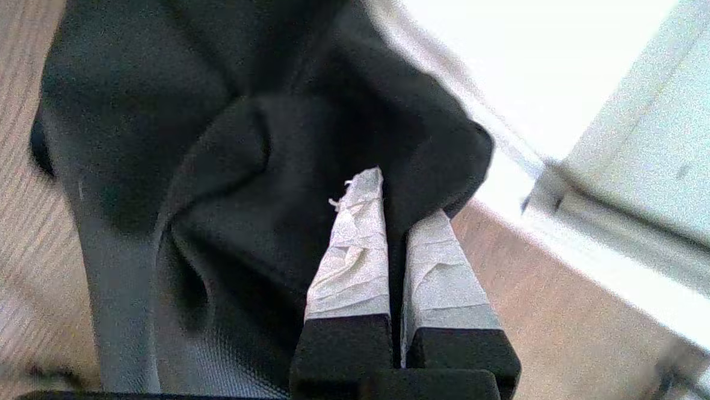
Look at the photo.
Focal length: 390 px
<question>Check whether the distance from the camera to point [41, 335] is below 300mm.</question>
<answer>No</answer>
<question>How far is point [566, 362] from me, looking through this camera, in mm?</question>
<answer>1101mm, roughly.</answer>
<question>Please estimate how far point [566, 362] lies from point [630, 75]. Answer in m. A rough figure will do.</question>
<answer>Straight line: 0.87m.</answer>
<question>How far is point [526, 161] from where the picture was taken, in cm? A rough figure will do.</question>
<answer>54cm.</answer>
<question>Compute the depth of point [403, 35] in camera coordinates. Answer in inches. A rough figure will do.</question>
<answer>Estimated at 15in.</answer>
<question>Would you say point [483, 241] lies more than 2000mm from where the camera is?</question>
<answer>No</answer>
